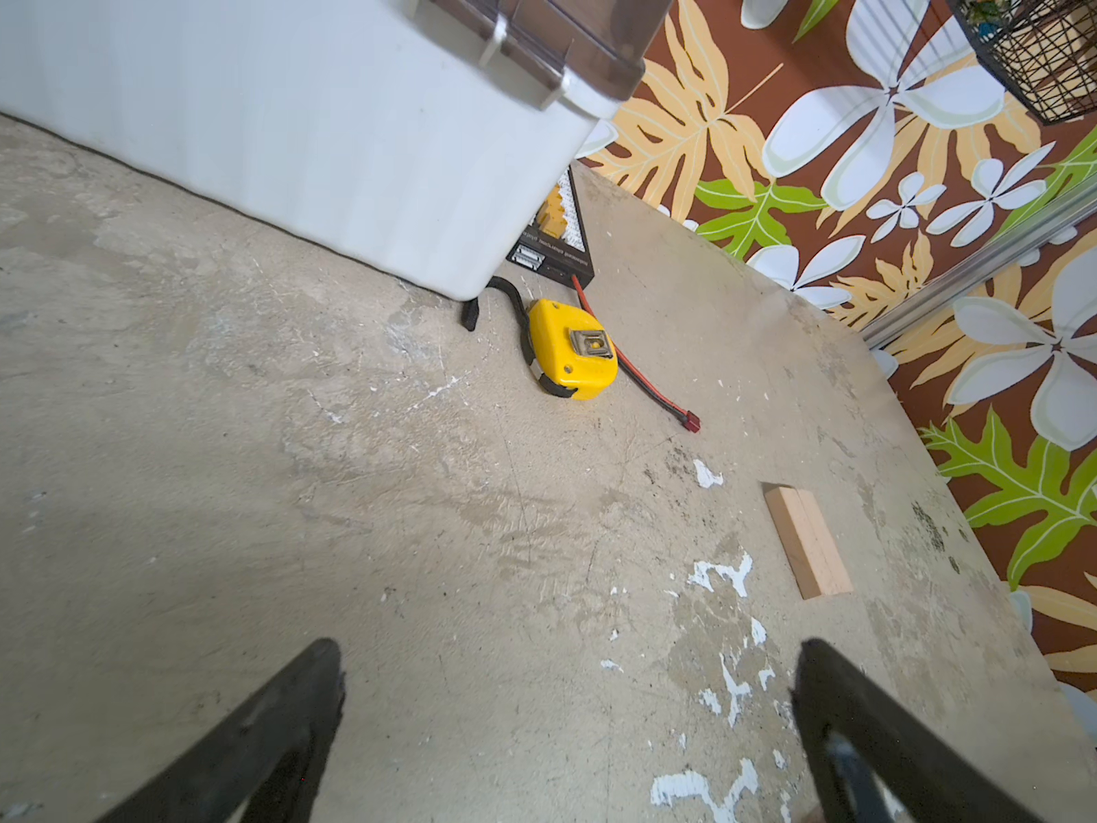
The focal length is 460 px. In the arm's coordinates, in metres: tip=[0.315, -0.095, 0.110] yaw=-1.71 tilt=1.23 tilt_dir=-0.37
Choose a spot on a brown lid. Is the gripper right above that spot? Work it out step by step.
Brown lid: pixel (592, 38)
Going straight down, the gripper lands at: (402, 733)
Gap right in the image ≈ -0.023 m (measured parallel to the ground, though from here the point appears right of the landing spot)
Gap up in the image ≈ 0.178 m
Image right, in the arm's axes = (cos(yaw), sin(yaw)) = (cos(-1.71), sin(-1.71)) = (-0.139, -0.990)
Image up, in the arm's axes = (-sin(yaw), cos(yaw)) = (0.990, -0.139)
Move = gap right × image right + gap up × image up = -0.023 × (-0.139, -0.990) + 0.178 × (0.990, -0.139) = (0.179, -0.002) m
Goal = tip + move = (0.315, -0.095) + (0.179, -0.002) = (0.494, -0.097) m
Length of the move = √(0.179² + (-0.002)²) = 0.179 m
Lined up (within 0.02 m)? 0.179 ≥ 0.02, so no
